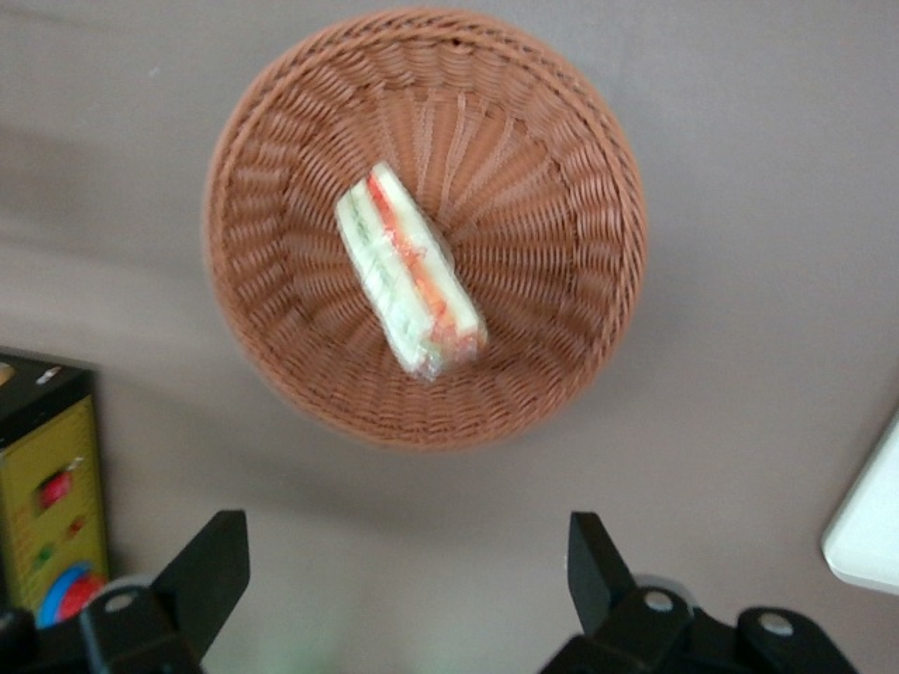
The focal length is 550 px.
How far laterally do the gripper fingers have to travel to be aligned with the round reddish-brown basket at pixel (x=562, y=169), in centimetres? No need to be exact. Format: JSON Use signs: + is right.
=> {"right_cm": 9}
